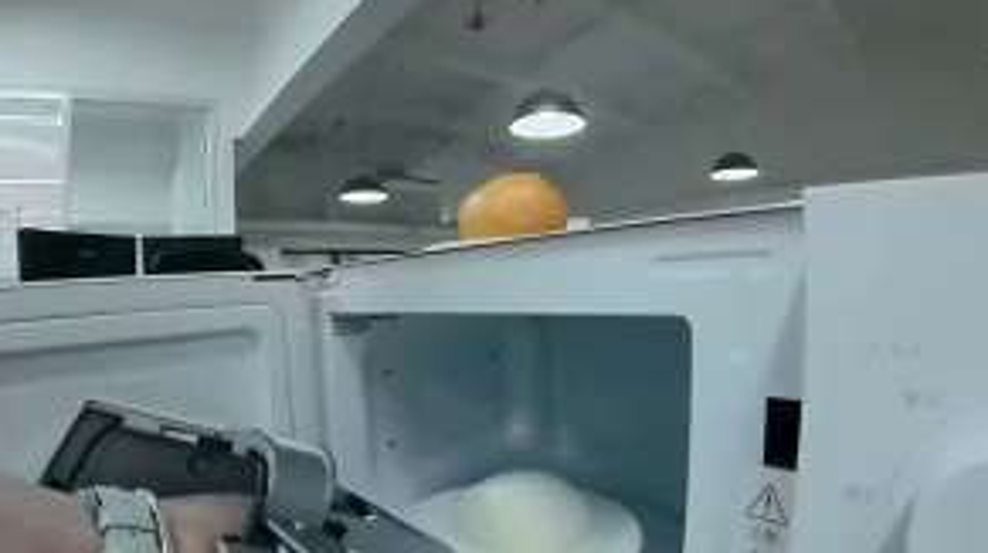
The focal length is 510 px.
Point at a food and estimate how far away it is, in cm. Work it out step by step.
Position in the image: (507, 208)
Endpoints: (461, 210), (562, 200)
Apparent size = √((562 − 461)² + (210 − 200)²) = 101 px
Real size ≈ 8.3 cm
Distance from the camera = focal length × real size ÷ apparent size = 510 × 8.3 ÷ 101 = 41.9 cm
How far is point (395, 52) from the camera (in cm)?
366.2
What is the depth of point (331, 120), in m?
4.860
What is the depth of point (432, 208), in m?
5.987
